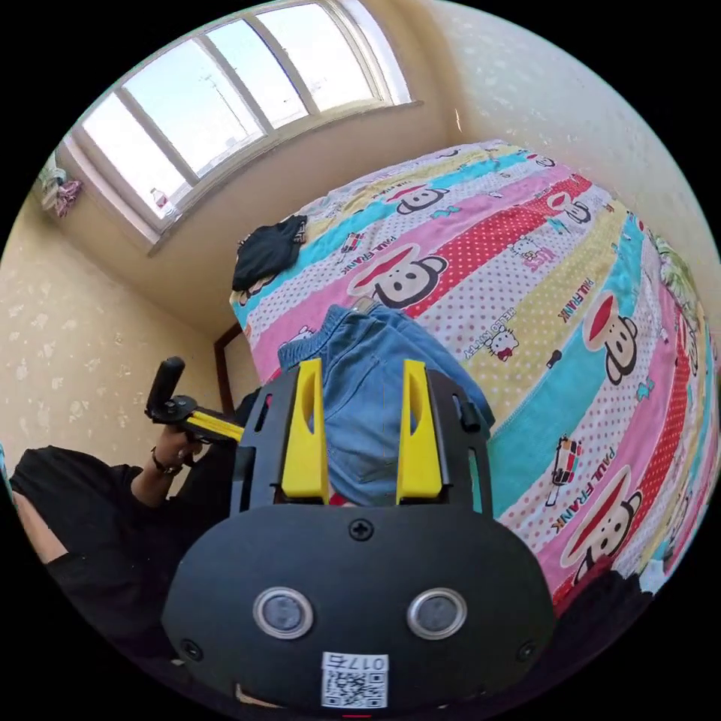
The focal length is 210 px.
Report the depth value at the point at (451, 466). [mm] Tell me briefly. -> The camera is separated from the point at (451, 466) by 64 millimeters.
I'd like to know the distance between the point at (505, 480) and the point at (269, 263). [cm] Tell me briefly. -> Straight-line distance, the point at (505, 480) to the point at (269, 263): 72.8 centimeters.
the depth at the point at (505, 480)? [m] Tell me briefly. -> The point at (505, 480) is at a depth of 0.225 meters.
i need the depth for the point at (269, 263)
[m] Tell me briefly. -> The point at (269, 263) is at a depth of 0.535 meters.
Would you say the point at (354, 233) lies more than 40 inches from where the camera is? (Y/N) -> N.
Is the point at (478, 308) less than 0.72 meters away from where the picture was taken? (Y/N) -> Y.
